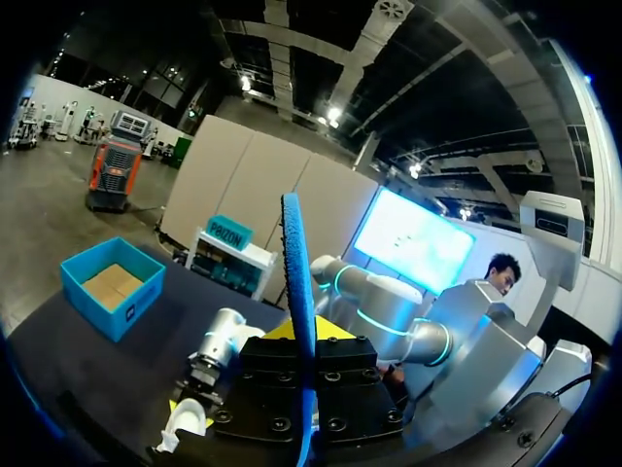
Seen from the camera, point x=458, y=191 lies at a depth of 5.10 metres.
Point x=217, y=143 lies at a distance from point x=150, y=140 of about 5.47 metres.
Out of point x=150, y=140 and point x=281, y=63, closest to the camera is point x=281, y=63.
